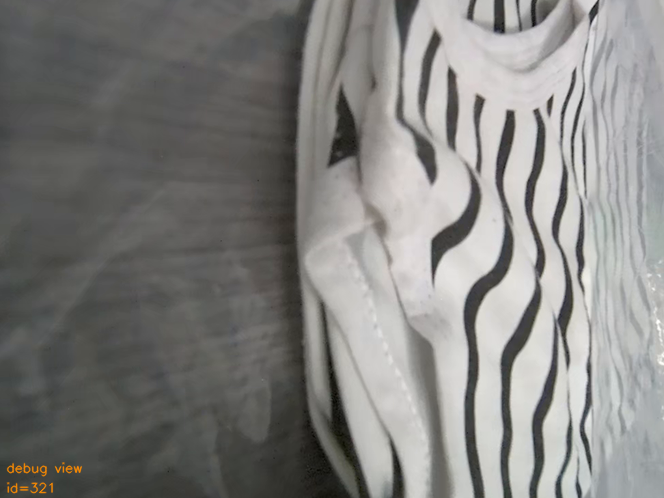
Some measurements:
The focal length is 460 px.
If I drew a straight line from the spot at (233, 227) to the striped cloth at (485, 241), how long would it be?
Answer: around 61 millimetres
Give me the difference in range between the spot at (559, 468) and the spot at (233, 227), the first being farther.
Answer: around 72 millimetres
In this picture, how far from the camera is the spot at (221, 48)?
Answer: around 75 millimetres
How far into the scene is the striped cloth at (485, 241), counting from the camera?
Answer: around 106 millimetres
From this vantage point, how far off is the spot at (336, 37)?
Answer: around 88 millimetres
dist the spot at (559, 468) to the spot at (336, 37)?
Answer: around 144 millimetres
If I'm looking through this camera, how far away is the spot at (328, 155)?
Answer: around 83 millimetres
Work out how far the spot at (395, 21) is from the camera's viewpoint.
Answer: around 88 millimetres
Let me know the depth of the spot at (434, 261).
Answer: around 93 millimetres
